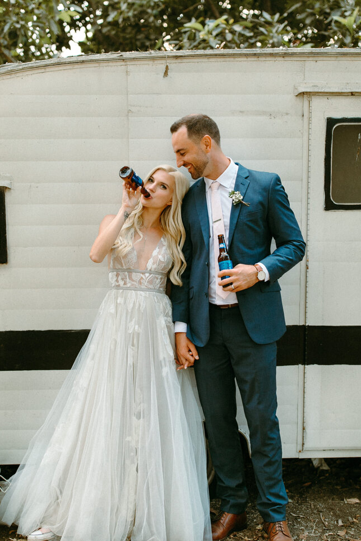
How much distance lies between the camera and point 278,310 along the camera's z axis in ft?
9.68

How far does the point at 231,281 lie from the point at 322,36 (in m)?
5.45

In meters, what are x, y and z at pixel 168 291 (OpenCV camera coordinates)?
(-0.08, 0.14, 3.23)

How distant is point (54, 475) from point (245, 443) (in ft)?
4.68

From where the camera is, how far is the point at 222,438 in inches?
123

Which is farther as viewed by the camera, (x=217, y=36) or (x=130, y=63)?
(x=217, y=36)

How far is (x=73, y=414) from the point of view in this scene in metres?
3.08

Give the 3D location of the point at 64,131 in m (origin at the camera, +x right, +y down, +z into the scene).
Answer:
(-0.78, -0.93, 3.20)

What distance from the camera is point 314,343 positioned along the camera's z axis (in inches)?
133

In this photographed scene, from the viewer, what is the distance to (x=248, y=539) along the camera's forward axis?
126 inches

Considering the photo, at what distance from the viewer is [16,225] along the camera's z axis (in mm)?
3254

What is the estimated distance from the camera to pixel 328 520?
344cm

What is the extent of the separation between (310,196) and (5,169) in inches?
81.5

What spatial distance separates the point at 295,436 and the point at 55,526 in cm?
168

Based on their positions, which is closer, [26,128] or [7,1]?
[26,128]

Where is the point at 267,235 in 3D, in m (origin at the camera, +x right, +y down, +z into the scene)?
(0.53, -0.22, 2.96)

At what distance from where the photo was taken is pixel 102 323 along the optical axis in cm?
310

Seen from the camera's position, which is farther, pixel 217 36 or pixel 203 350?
pixel 217 36

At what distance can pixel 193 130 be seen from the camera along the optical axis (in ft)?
9.24

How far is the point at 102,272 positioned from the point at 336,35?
5.05 metres

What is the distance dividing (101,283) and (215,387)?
3.39 feet
